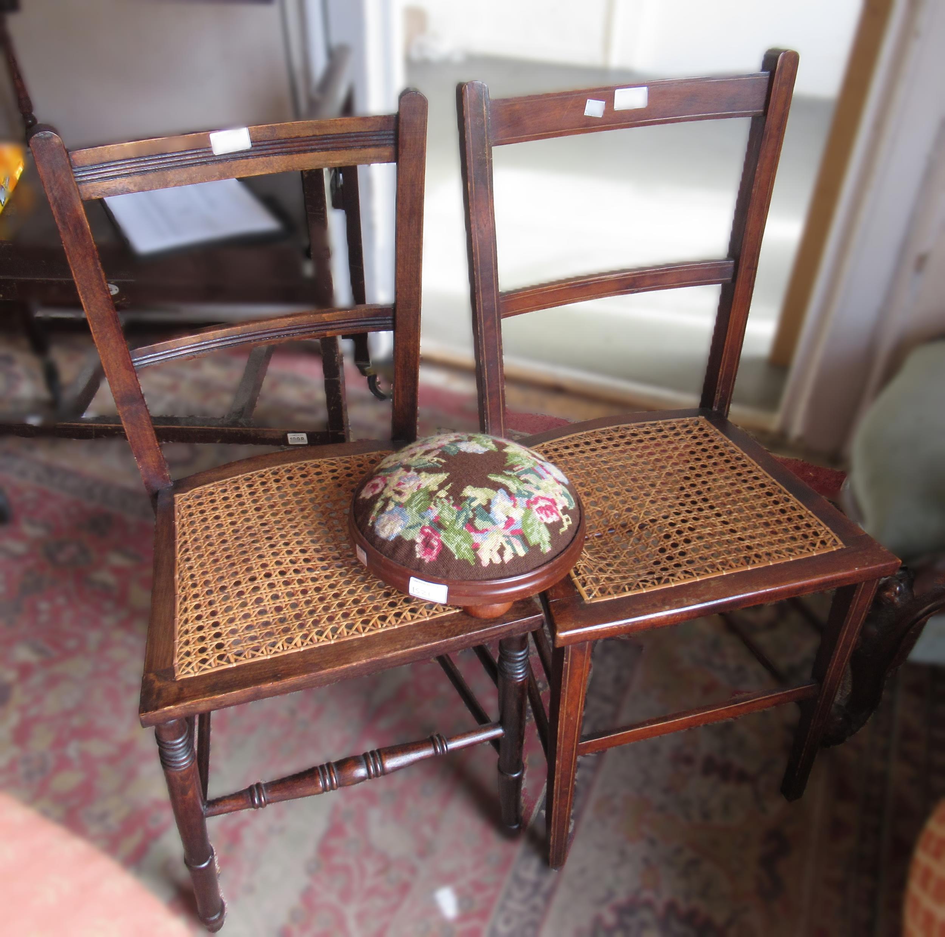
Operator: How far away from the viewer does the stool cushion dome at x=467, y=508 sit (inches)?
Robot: 50.7in
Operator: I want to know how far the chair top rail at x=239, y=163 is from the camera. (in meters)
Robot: 1.365m
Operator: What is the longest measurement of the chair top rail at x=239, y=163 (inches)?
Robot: 13.4in
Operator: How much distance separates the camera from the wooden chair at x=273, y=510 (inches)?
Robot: 58.2in
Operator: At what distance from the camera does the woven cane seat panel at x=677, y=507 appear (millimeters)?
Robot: 1494mm
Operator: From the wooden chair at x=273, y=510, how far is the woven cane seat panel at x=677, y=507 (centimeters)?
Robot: 46.6cm
